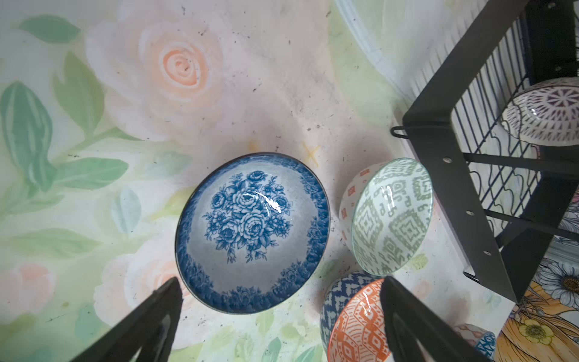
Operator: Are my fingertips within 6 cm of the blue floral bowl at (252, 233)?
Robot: no
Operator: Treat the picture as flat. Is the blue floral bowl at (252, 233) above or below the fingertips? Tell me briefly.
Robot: In the picture, the blue floral bowl at (252, 233) is above the fingertips.
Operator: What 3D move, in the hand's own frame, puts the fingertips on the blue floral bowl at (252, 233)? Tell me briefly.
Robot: Go 2.7 cm left, 5.0 cm down and 9.3 cm forward.
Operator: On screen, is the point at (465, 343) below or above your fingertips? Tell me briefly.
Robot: The point at (465, 343) appears below the fingertips in the image.
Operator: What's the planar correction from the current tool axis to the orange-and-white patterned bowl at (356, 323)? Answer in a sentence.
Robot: In its own frame, the gripper should go toward the orange-and-white patterned bowl at (356, 323) by 10.2 cm right and 20.0 cm down.
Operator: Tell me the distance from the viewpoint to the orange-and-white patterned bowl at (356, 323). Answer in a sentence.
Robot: The range from the camera to the orange-and-white patterned bowl at (356, 323) is 27.1 cm.
